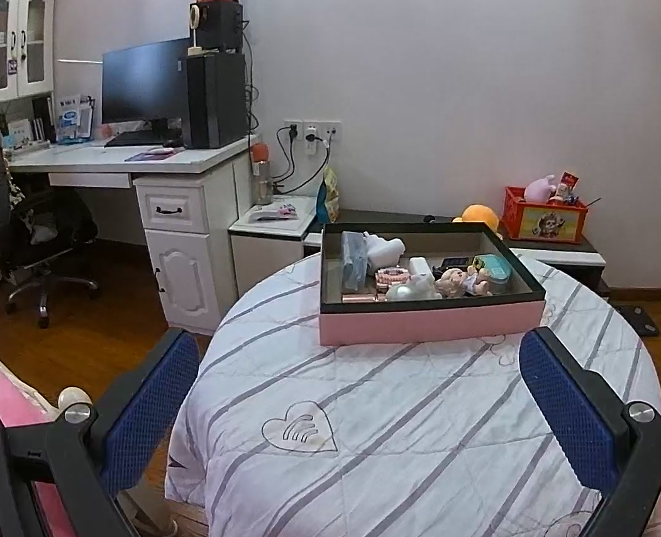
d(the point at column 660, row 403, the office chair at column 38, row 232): 2.1 m
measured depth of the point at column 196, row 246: 1.4 m
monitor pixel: column 145, row 88
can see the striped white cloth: yep
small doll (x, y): column 456, row 284
